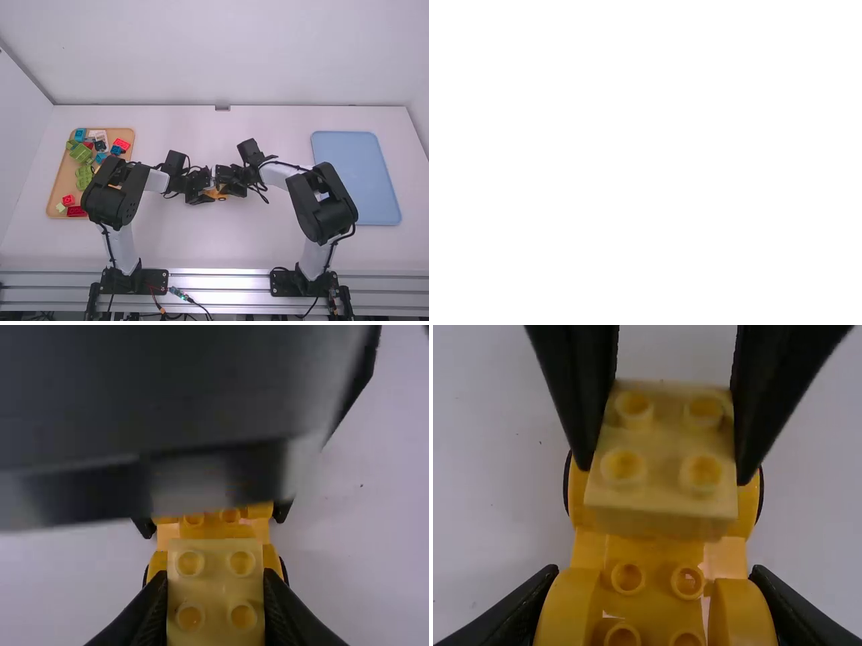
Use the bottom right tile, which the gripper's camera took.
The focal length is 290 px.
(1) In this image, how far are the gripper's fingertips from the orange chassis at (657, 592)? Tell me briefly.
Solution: Distance from the claw tips to the orange chassis at (657, 592) is estimated at 1.4 cm.
